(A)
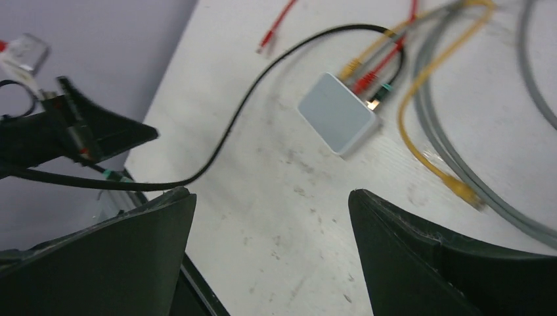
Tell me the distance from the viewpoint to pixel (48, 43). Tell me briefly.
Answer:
20.8 inches from the camera.
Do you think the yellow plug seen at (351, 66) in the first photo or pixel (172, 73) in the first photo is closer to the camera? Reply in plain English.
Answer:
Going with the yellow plug seen at (351, 66) in the first photo.
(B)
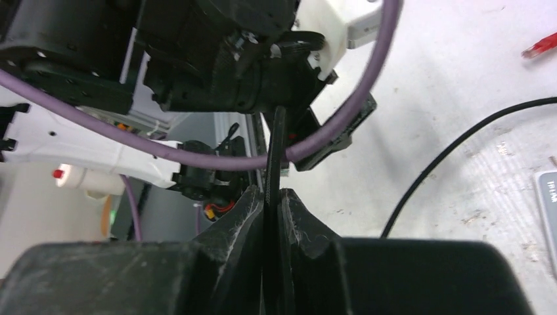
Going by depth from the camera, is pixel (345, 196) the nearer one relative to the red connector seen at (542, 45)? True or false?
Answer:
false
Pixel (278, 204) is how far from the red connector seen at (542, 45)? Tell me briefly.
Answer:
~14.3 inches
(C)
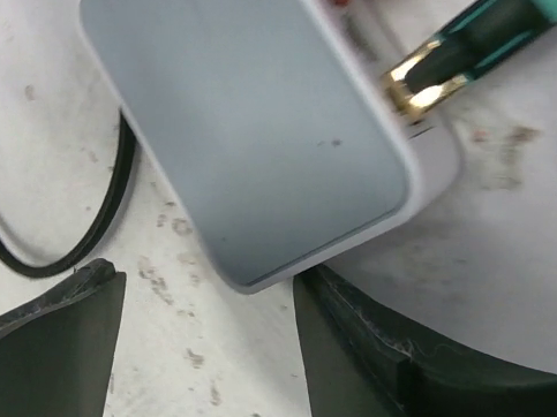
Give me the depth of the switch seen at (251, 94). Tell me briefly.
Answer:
About 4.6 inches from the camera.
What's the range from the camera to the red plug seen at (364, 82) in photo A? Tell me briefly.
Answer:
Approximately 14.1 inches.
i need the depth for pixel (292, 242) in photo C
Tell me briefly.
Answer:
Close to 4.9 inches.
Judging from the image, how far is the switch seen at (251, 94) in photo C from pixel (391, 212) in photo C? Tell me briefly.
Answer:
Approximately 1.6 inches.
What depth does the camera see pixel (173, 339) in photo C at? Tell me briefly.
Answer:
8.0 inches, roughly.
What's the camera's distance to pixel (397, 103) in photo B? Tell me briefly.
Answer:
15.9 inches or so.
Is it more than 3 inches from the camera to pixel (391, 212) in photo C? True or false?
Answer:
true
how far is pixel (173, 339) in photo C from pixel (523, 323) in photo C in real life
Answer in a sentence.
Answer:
My estimate is 5.1 inches.
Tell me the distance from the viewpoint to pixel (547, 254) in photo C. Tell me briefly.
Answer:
Approximately 4.6 inches.
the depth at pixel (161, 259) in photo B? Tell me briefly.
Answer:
Depth: 1.2 inches.
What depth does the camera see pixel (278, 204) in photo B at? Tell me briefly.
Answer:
Close to 4.7 inches.
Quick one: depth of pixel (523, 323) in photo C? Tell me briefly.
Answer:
Close to 4.9 inches.
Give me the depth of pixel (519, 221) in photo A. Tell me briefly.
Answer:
Depth: 10.2 inches.
